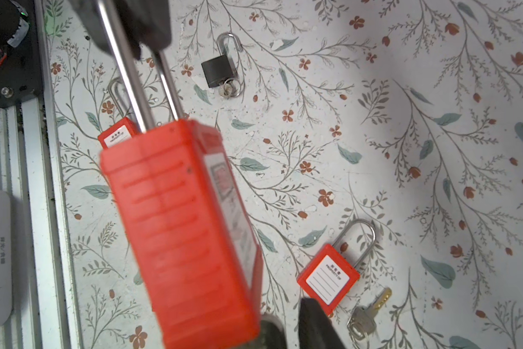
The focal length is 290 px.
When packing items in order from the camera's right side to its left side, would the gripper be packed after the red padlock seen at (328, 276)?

Yes.

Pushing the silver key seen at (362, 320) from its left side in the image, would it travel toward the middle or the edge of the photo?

The edge.

